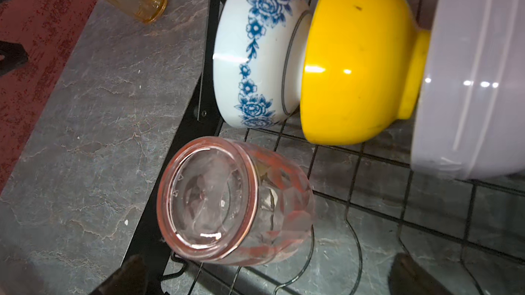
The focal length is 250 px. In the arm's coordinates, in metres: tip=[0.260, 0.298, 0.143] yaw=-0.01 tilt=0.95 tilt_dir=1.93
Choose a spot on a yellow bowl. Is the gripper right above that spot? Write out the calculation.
Yellow bowl: at (369, 45)
Going straight down, the gripper lands at: (334, 253)
Gap right in the image ≈ 0.050 m
Gap up in the image ≈ 0.096 m
Image right, in the arm's axes = (cos(yaw), sin(yaw)) = (cos(-0.01), sin(-0.01)) = (1.000, -0.010)
Image up, in the arm's axes = (-sin(yaw), cos(yaw)) = (0.010, 1.000)
Move = gap right × image right + gap up × image up = 0.050 × (1.000, -0.010) + 0.096 × (0.010, 1.000) = (0.051, 0.096) m
Goal = tip + move = (0.260, 0.298) + (0.051, 0.096) = (0.311, 0.394) m
Length of the move = √(0.051² + 0.096²) = 0.109 m
Lined up (within 0.02 m)? 0.109 ≥ 0.02, so no
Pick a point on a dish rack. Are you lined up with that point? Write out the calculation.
Dish rack: at (502, 237)
Going straight down, the gripper lands at: (334, 253)
Gap right in the image ≈ 0.110 m
Gap up in the image ≈ 0.010 m
Image right, in the arm's axes = (cos(yaw), sin(yaw)) = (cos(-0.01), sin(-0.01)) = (1.000, -0.010)
Image up, in the arm's axes = (-sin(yaw), cos(yaw)) = (0.010, 1.000)
Move = gap right × image right + gap up × image up = 0.110 × (1.000, -0.010) + 0.010 × (0.010, 1.000) = (0.110, 0.009) m
Goal = tip + move = (0.260, 0.298) + (0.110, 0.009) = (0.370, 0.307) m
Length of the move = √(0.110² + 0.009²) = 0.110 m
Lined up (within 0.02 m)? 0.110 ≥ 0.02, so no
